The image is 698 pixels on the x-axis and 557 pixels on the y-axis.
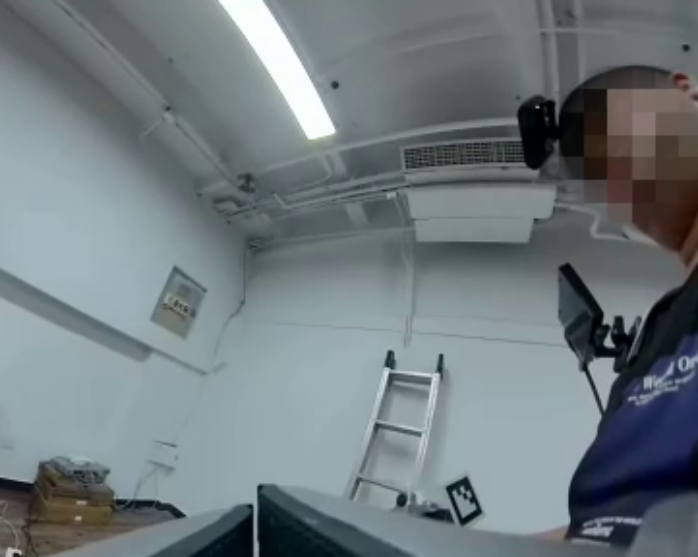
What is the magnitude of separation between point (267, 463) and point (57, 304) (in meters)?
2.089

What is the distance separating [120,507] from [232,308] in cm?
235.2

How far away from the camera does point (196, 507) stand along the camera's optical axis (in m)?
1.777

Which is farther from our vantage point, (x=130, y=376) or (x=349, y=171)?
(x=349, y=171)

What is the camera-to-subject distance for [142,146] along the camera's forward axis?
208.6 cm

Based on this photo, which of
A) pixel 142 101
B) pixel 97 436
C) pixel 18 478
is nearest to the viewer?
pixel 18 478

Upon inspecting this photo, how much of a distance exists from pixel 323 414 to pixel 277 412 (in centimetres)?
41.3

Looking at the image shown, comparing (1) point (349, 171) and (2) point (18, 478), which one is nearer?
(2) point (18, 478)

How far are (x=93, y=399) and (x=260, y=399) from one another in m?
1.444

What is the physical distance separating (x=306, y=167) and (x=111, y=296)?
6.573 ft

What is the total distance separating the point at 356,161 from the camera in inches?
105.99

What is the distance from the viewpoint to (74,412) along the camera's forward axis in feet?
4.546

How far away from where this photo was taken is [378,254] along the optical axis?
295.1cm

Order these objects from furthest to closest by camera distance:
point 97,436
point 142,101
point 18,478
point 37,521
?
1. point 142,101
2. point 97,436
3. point 18,478
4. point 37,521

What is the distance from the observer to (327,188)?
8.856 feet

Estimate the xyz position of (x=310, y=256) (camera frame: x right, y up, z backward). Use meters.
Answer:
(-0.405, 0.245, -3.198)

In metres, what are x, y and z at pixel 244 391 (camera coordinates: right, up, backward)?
(-0.916, -1.025, -2.397)

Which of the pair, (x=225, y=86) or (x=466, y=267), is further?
(x=466, y=267)

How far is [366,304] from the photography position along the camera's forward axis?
2659 millimetres

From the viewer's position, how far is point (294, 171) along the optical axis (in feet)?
8.860

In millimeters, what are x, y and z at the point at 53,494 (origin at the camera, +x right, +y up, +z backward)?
(-1835, -1361, -891)

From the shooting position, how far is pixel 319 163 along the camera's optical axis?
259.3cm

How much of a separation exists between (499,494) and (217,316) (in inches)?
112.73
